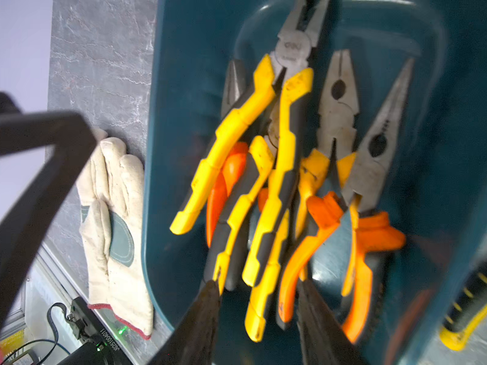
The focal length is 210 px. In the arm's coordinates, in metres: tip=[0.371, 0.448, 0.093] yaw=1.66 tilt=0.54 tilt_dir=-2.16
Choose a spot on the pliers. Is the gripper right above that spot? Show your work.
Pliers: pixel (377, 238)
Going straight down, the gripper lands at: (280, 258)
Error right in the picture ≈ 0.051 m
Error up in the picture ≈ 0.019 m
Picture right, in the arm's axes = (cos(yaw), sin(yaw)) = (cos(1.66), sin(1.66)) = (-0.089, 0.996)
Picture up, in the arm's axes = (-sin(yaw), cos(yaw)) = (-0.996, -0.089)
Move = error right × picture right + error up × picture up = 0.051 × (-0.089, 0.996) + 0.019 × (-0.996, -0.089) = (-0.023, 0.049) m
Goal = tip + move = (0.371, 0.448) + (-0.023, 0.049) = (0.348, 0.497) m
Length of the move = √((-0.023)² + 0.049²) = 0.054 m
Lined up (within 0.02 m)? 0.054 ≥ 0.02, so no
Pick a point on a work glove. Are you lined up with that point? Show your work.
Work glove: pixel (109, 183)
Going straight down, the gripper lands at: (280, 258)
Error right in the picture ≈ -0.232 m
Error up in the picture ≈ 0.021 m
Picture right, in the arm's axes = (cos(yaw), sin(yaw)) = (cos(1.66), sin(1.66)) = (-0.089, 0.996)
Picture up, in the arm's axes = (-sin(yaw), cos(yaw)) = (-0.996, -0.089)
Move = error right × picture right + error up × picture up = -0.232 × (-0.089, 0.996) + 0.021 × (-0.996, -0.089) = (0.000, -0.233) m
Goal = tip + move = (0.371, 0.448) + (0.000, -0.233) = (0.371, 0.215) m
Length of the move = √(0.000² + (-0.233)²) = 0.233 m
Lined up (within 0.02 m)? 0.233 ≥ 0.02, so no
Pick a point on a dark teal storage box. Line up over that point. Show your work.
Dark teal storage box: pixel (200, 28)
Going straight down, the gripper lands at: (280, 258)
Error right in the picture ≈ -0.054 m
Error up in the picture ≈ 0.130 m
Picture right, in the arm's axes = (cos(yaw), sin(yaw)) = (cos(1.66), sin(1.66)) = (-0.089, 0.996)
Picture up, in the arm's axes = (-sin(yaw), cos(yaw)) = (-0.996, -0.089)
Move = error right × picture right + error up × picture up = -0.054 × (-0.089, 0.996) + 0.130 × (-0.996, -0.089) = (-0.125, -0.065) m
Goal = tip + move = (0.371, 0.448) + (-0.125, -0.065) = (0.246, 0.383) m
Length of the move = √((-0.125)² + (-0.065)²) = 0.141 m
Lined up before the move (within 0.02 m)? 0.141 ≥ 0.02, so no
